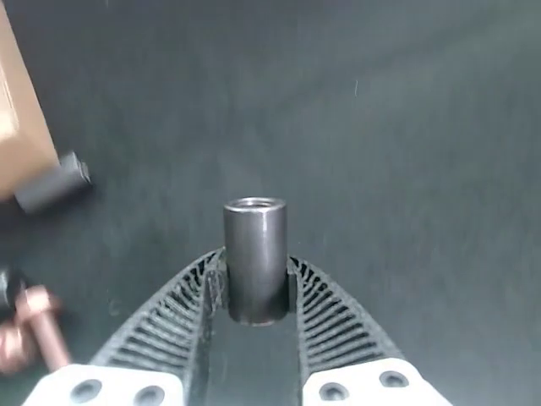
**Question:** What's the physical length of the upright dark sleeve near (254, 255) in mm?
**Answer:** 40 mm

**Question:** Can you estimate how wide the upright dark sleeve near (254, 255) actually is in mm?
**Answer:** 19 mm

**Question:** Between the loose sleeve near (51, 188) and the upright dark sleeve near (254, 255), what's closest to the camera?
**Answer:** the upright dark sleeve

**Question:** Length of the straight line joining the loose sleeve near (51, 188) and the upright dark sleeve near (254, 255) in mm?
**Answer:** 164 mm

